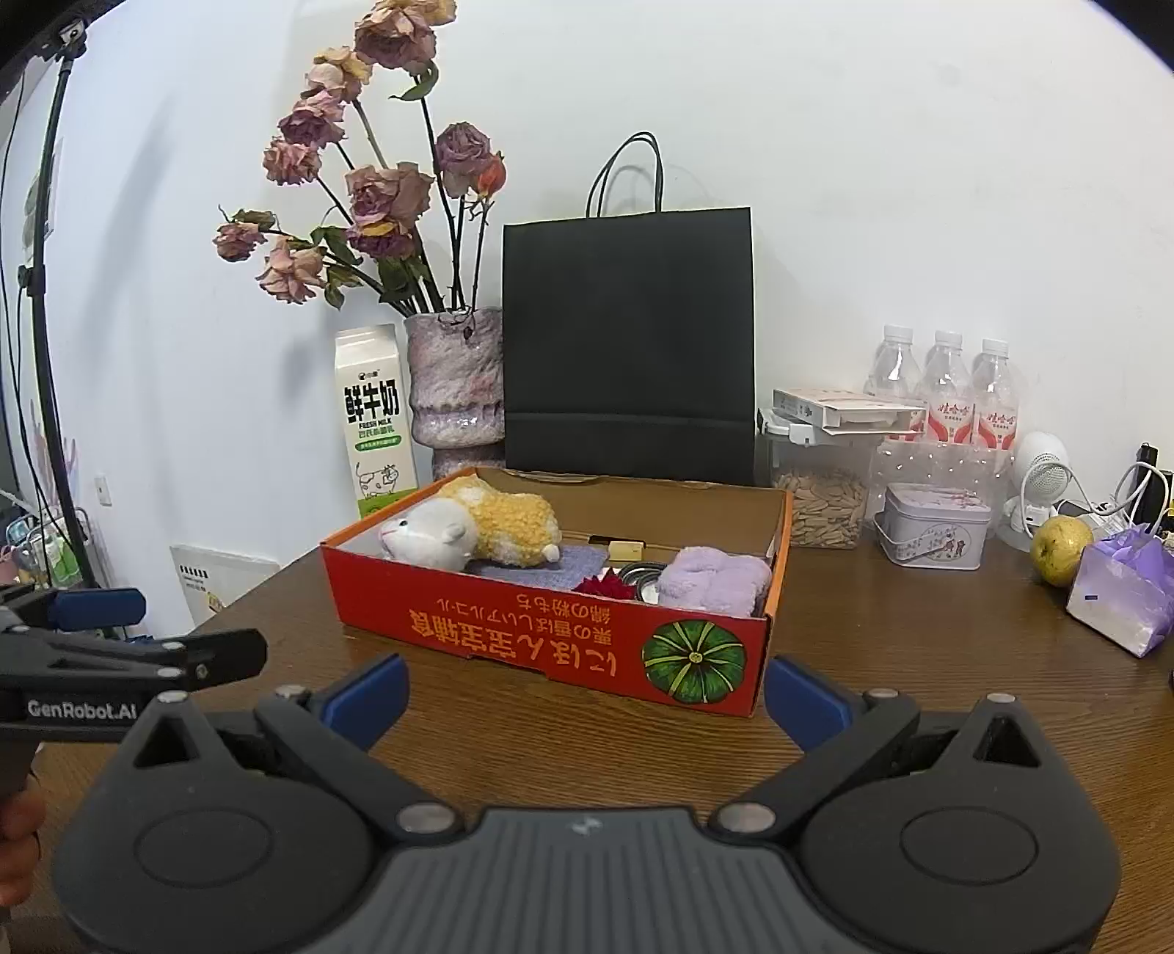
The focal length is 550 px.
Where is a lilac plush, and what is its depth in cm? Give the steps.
Pixel: (711, 581)
Edge pixels: (662, 573), (766, 587)
Size in the image = sqrt((766 - 662)**2 + (587 - 573)**2) = 105 px
Physical size ~ 5.9 cm
Distance = focal length * physical size / size in the image = 550 * 5.9 / 105 = 30.9 cm
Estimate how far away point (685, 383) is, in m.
0.485
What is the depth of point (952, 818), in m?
0.048
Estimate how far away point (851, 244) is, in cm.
48.4
